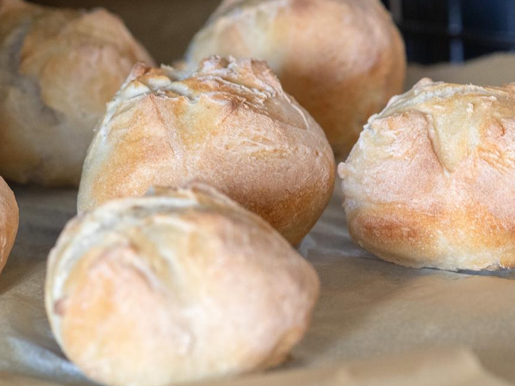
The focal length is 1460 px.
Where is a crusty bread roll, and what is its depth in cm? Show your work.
Position in the image: (174, 291)
Opposite edges: (46, 291), (319, 286)
Span in pixels = √((319 - 46)² + (291 - 286)²) = 273 px
Real span ≈ 9.5 cm
Depth = focal length × real span / span in pixels = 1460 × 9.5 / 273 = 50.8 cm
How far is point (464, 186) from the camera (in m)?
0.60
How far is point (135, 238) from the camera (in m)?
0.52
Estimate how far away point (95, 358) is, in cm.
51.3
